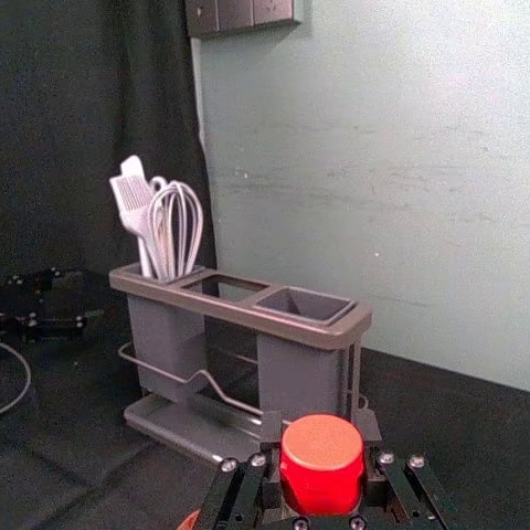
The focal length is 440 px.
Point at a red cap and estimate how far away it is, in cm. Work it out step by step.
Pixel: (322, 446)
Edge pixels: (280, 465), (362, 463)
Apparent size = √((362 − 280)² + (465 − 463)²) = 82 px
True size ≈ 2.5 cm
Depth = focal length × true size ÷ apparent size = 440 × 2.5 ÷ 82 = 13.4 cm
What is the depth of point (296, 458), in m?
0.131
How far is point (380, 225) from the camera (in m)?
0.839
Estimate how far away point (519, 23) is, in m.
0.637
